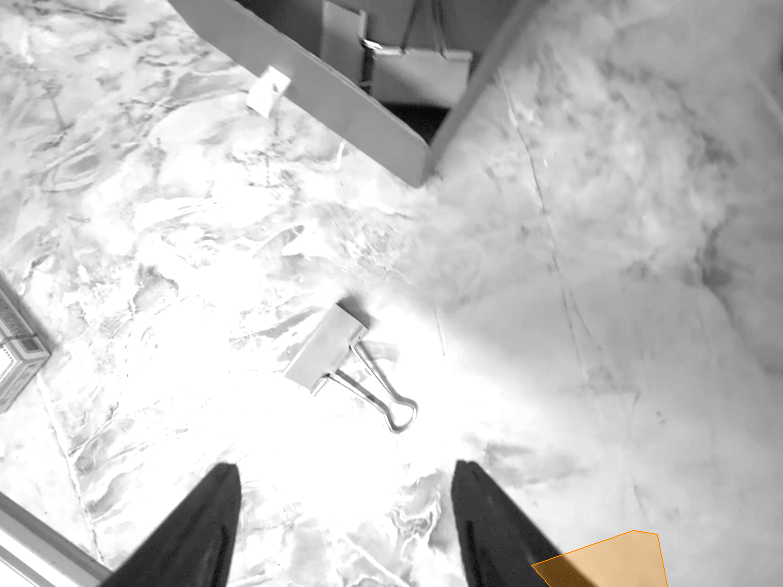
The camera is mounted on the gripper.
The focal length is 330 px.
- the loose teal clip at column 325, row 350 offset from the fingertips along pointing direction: 9.5cm.
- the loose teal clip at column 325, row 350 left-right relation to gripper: Left.
